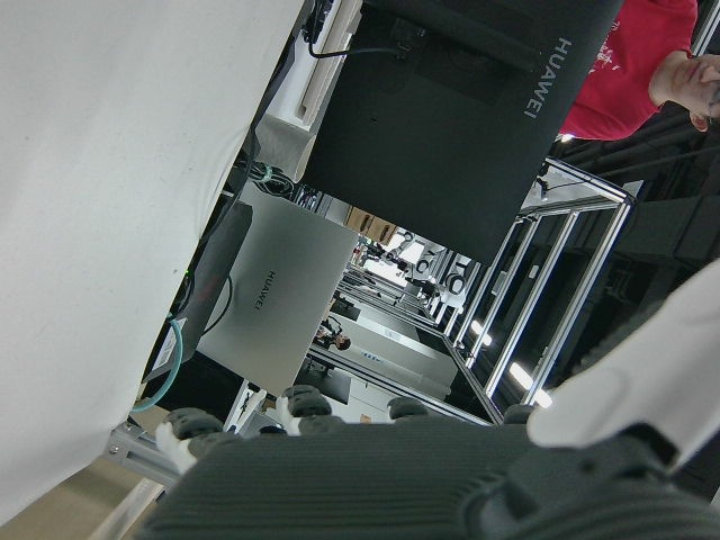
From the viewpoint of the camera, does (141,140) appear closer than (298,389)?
No

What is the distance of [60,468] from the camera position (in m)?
0.46

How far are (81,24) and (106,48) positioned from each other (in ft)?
0.08

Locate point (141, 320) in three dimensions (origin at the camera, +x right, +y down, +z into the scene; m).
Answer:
(-0.206, 0.043, 0.487)

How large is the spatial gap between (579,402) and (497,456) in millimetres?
17

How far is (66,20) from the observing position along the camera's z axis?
0.24m

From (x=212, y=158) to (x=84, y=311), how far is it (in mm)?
179

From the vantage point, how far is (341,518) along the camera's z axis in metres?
0.08

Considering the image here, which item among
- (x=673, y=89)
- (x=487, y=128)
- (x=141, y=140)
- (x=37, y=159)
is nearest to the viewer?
(x=37, y=159)

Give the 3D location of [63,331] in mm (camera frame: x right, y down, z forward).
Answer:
(-206, 40, 360)

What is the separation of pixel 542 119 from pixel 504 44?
0.418ft

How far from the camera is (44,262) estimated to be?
0.995 feet

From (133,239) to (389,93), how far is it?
1.507ft

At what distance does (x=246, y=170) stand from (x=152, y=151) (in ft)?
0.90

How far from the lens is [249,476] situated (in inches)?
3.36

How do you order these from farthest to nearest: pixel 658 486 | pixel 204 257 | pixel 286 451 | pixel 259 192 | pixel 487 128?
pixel 259 192
pixel 487 128
pixel 204 257
pixel 286 451
pixel 658 486

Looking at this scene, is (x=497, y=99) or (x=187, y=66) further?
(x=497, y=99)

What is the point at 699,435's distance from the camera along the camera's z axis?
8.2 centimetres

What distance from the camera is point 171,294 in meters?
0.54

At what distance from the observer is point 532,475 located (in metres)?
0.08

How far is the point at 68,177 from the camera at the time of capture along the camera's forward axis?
0.29m

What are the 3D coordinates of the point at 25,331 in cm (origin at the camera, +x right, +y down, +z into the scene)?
(-20.4, 3.5, 31.5)

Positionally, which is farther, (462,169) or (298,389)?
(462,169)
